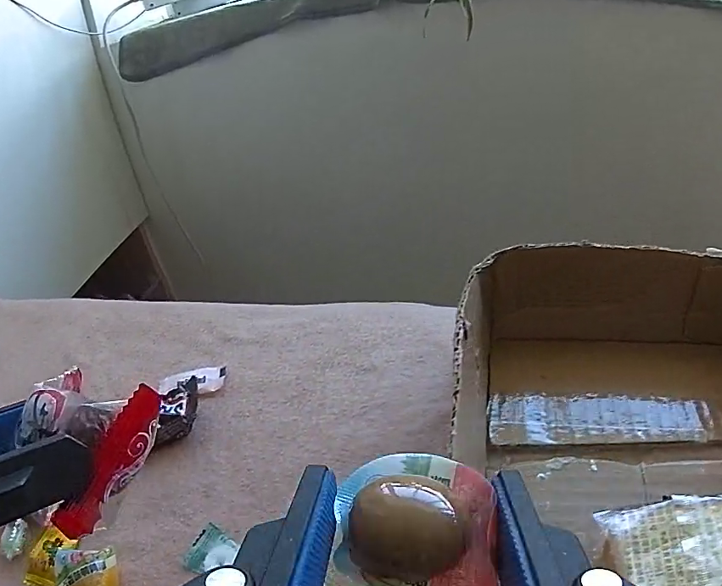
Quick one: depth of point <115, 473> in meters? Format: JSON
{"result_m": 0.141}
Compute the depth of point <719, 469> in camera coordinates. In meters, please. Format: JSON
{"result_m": 0.198}
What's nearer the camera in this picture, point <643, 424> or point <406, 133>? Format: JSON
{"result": "point <643, 424>"}
